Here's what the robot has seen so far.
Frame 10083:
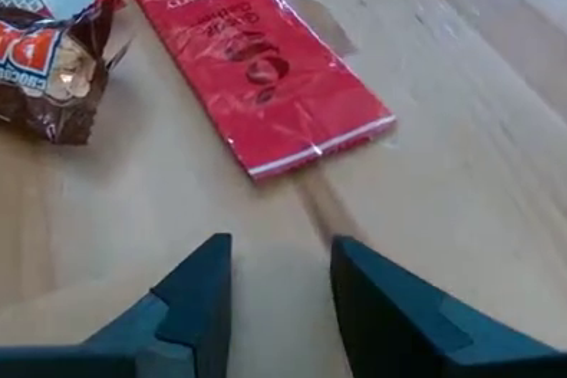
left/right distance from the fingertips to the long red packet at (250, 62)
1.0 cm to the left
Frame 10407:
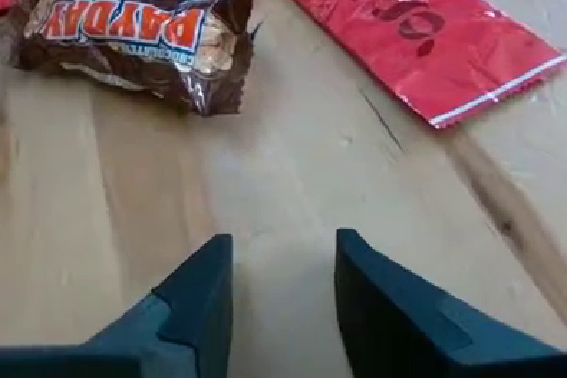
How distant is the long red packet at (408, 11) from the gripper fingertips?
about 9.0 cm
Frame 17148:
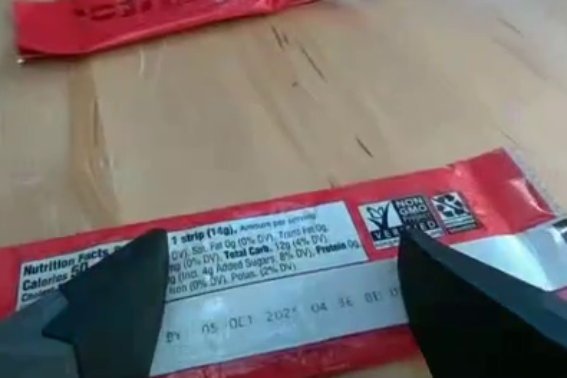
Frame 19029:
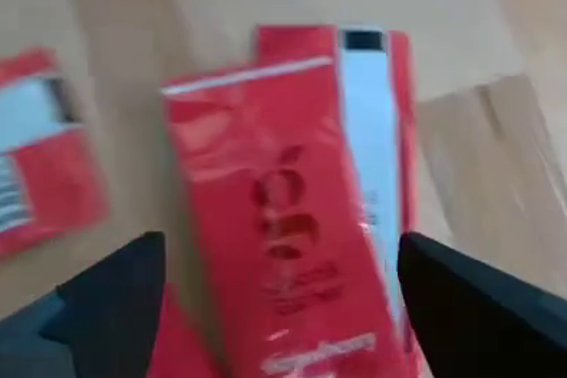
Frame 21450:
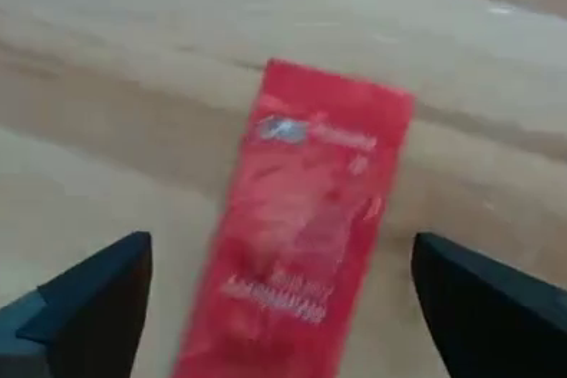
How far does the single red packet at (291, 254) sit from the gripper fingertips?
about 3.3 cm
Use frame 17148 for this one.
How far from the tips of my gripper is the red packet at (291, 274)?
about 0.7 cm
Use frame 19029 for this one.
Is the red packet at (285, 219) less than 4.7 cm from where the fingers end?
yes
